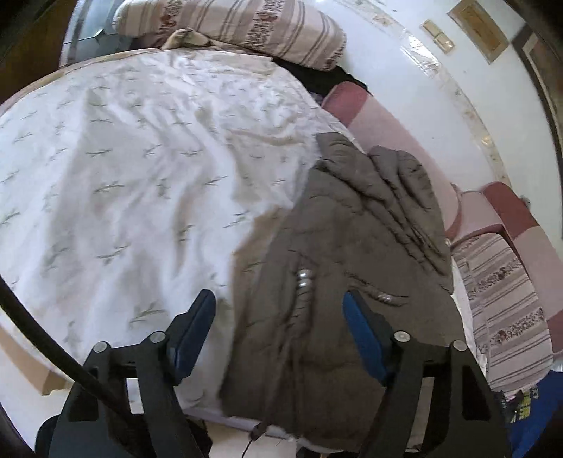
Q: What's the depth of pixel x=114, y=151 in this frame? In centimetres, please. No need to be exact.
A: 15 centimetres
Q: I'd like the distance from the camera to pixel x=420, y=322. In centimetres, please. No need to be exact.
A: 24 centimetres
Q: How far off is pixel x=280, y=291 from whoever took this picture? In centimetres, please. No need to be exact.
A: 14 centimetres
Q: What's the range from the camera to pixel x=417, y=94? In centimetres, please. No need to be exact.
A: 68 centimetres
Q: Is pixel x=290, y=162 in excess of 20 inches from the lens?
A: No
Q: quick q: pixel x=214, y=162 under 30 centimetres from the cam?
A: Yes
